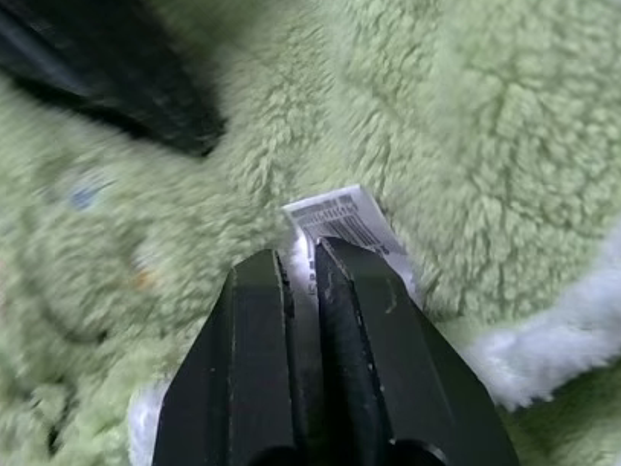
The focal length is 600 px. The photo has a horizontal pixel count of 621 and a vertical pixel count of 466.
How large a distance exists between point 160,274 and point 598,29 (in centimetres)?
6.7

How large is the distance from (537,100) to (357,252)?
32mm

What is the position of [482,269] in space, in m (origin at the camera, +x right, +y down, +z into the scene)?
(0.024, 0.005, 0.087)

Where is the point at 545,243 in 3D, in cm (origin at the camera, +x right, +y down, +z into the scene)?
(3.1, 0.1, 8.3)

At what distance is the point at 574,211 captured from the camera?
82mm

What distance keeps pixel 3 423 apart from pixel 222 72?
2.86 inches

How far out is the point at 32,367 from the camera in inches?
3.37

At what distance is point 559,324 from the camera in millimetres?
79

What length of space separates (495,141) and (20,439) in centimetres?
8.0

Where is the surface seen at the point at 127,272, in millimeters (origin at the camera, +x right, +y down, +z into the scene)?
(-29, 6, 94)

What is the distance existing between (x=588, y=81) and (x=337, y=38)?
47 millimetres

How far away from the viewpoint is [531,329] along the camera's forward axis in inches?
3.16

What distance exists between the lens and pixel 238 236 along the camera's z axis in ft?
0.319

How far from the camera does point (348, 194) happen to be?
9.9 centimetres

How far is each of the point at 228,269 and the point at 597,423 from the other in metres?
0.053

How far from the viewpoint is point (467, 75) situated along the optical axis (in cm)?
8.7

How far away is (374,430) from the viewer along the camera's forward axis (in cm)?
6.5

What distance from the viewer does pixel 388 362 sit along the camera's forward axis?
0.225ft
